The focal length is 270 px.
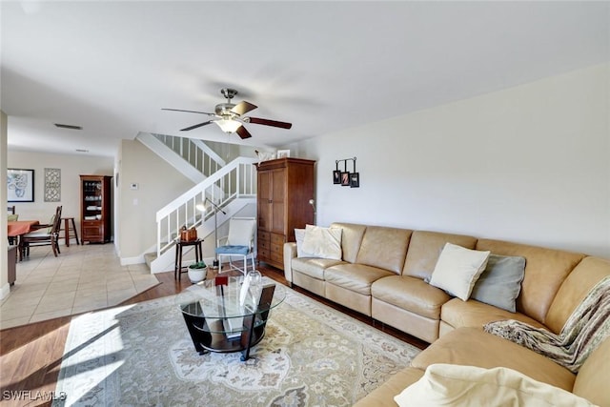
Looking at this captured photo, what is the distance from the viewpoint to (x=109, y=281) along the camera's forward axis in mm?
4051

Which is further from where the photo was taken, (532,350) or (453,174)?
(453,174)

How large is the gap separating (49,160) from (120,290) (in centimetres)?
573

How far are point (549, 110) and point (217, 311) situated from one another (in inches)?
132

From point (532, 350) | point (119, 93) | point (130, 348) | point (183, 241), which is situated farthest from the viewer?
point (183, 241)

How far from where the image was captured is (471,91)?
2730 mm

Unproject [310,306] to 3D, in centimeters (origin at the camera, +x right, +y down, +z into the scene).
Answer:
(6, 121, 320)

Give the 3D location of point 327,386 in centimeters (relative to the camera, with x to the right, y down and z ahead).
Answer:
(15, 124, 185)

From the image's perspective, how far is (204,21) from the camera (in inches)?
65.9

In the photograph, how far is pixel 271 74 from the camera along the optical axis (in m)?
2.39

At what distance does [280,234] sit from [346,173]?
146 centimetres

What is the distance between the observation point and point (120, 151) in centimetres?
523

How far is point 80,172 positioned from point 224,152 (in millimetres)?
3952

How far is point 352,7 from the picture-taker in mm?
1547

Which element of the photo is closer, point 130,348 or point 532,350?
point 532,350

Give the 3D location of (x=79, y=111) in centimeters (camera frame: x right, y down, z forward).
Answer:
(-284, -115, 343)

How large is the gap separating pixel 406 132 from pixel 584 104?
161 cm

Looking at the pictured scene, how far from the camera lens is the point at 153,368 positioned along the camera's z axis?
2.02 meters

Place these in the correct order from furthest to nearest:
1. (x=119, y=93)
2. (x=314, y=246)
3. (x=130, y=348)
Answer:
(x=314, y=246) → (x=119, y=93) → (x=130, y=348)

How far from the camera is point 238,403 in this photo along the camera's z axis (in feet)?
5.57

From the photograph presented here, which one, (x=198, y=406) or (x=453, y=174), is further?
(x=453, y=174)

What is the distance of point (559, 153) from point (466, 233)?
106cm

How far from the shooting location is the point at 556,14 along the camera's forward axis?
1.61m
